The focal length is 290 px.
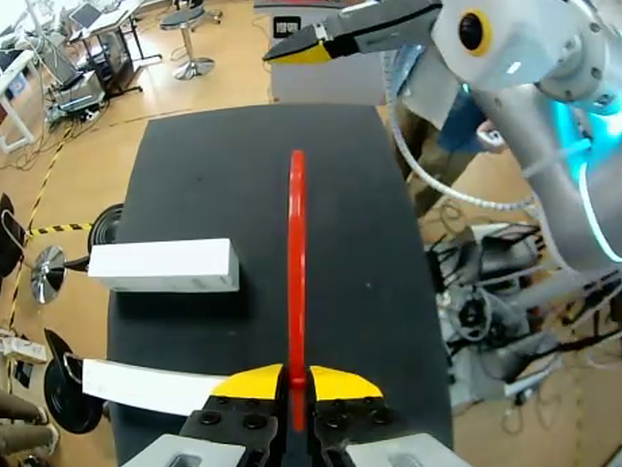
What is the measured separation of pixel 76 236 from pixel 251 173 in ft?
4.90

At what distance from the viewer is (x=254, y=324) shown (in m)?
0.50

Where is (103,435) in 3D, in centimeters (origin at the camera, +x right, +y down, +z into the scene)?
(-105.4, 102.3, 88.3)

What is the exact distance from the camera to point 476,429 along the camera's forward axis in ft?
3.44

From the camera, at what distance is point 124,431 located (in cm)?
37.0

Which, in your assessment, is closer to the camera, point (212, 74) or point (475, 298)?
point (475, 298)

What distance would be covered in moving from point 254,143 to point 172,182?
0.23 m

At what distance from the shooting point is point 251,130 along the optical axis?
71.6 cm

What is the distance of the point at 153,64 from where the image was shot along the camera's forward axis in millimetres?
2165

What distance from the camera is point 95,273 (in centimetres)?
40.2

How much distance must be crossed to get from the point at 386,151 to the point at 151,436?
85.4 centimetres

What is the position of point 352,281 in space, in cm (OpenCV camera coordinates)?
(8.3, 9.4, 55.6)

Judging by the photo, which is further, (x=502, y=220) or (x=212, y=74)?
(x=212, y=74)

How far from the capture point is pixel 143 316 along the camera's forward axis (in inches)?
19.02

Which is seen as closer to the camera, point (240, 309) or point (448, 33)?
point (448, 33)

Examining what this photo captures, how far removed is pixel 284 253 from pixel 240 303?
132mm

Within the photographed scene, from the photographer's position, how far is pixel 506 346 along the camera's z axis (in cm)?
93.9

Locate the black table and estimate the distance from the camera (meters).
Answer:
[369,250], 0.590 meters
